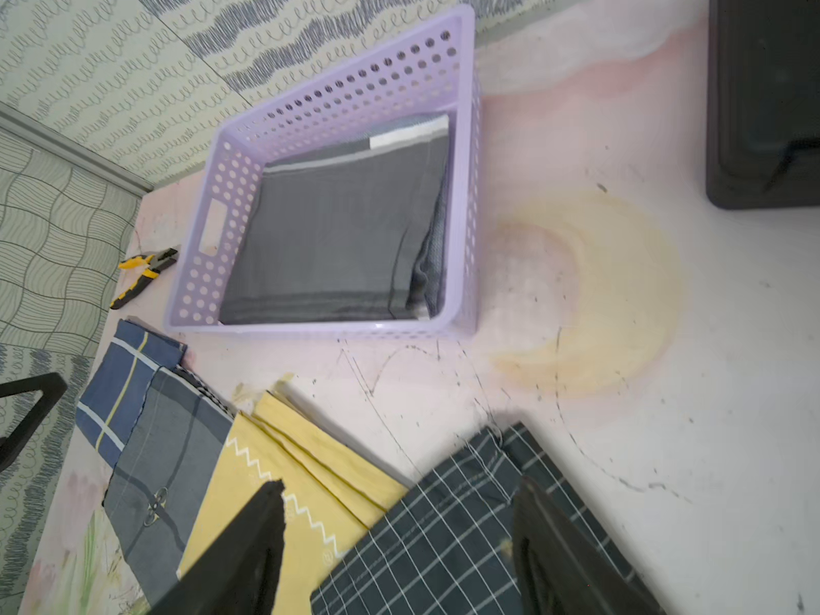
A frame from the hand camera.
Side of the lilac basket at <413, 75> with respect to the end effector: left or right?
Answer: right
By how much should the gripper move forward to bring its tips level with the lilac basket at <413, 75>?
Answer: 33.2 centimetres
